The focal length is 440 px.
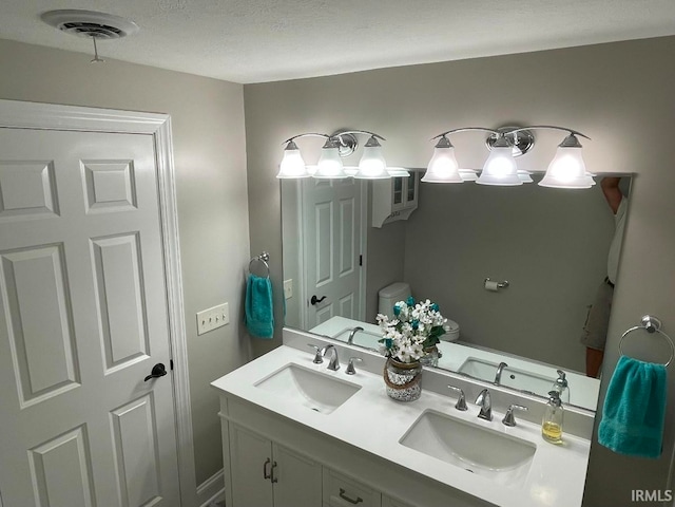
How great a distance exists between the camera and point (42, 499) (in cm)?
167

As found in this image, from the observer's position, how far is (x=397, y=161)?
1.84m

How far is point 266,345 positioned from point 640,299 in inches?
70.1

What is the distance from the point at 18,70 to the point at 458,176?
153cm

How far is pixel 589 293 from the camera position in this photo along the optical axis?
63.1 inches

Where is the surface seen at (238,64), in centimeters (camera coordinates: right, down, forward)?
(-39, -74, 173)

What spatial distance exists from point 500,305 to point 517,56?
3.10 ft

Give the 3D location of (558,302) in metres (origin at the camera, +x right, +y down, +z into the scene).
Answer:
(0.85, 0.19, 1.69)

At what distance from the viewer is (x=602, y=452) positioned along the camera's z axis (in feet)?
5.16

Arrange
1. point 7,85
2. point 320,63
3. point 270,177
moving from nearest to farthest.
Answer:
point 7,85 < point 320,63 < point 270,177

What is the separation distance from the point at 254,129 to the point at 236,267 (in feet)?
2.38

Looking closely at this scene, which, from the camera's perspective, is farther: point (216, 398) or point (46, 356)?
point (216, 398)

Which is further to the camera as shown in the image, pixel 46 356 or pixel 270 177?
pixel 270 177

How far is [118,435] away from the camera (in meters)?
1.90

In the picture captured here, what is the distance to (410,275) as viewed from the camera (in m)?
1.98

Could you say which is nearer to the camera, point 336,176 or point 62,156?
point 62,156

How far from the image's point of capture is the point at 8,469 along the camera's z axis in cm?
155

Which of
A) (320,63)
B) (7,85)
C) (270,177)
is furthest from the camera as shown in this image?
(270,177)

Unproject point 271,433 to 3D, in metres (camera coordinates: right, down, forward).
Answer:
(-0.27, 0.75, 1.83)

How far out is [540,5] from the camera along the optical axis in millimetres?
1029

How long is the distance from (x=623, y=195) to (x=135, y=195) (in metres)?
1.82

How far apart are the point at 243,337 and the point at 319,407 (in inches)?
25.6

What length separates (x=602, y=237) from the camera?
5.04 ft
